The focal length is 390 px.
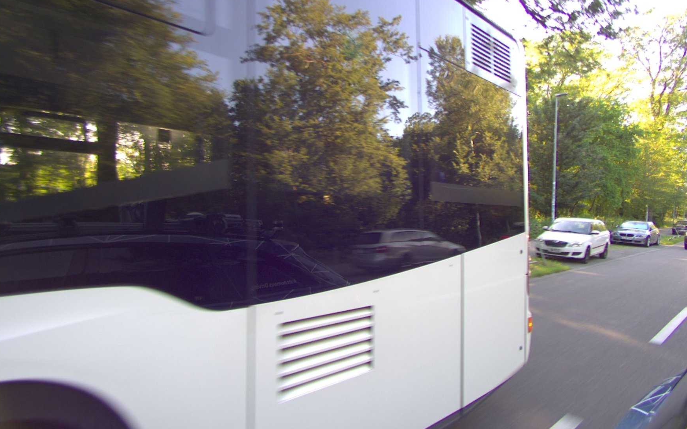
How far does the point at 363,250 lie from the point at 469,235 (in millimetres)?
8025

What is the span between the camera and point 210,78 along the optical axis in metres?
1.30

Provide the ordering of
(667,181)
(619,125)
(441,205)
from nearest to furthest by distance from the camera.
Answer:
(441,205) → (619,125) → (667,181)

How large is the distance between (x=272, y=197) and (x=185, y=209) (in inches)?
13.5

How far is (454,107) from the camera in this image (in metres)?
2.17

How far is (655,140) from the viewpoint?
4830 cm

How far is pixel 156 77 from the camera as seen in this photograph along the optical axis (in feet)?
3.98

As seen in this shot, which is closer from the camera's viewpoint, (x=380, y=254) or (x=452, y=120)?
(x=452, y=120)

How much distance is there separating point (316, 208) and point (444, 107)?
1.05 metres

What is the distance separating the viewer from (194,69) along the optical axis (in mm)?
1236

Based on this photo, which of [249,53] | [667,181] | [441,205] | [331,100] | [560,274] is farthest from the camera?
[667,181]

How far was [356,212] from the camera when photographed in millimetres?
1751

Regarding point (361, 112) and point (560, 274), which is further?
point (560, 274)

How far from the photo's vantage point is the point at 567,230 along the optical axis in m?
14.2

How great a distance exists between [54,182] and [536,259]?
1308cm

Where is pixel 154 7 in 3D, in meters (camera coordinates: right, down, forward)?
(-0.58, -0.61, 1.17)

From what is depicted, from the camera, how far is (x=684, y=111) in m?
47.8

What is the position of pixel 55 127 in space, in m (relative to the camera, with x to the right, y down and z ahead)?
(-1.75, -0.51, 2.30)

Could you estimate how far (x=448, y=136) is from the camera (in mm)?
2395

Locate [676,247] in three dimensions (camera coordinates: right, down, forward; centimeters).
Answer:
(1684, 161, 2038)

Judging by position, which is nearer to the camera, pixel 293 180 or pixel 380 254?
pixel 293 180

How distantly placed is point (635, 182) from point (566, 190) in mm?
15122

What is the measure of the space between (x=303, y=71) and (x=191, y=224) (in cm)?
75
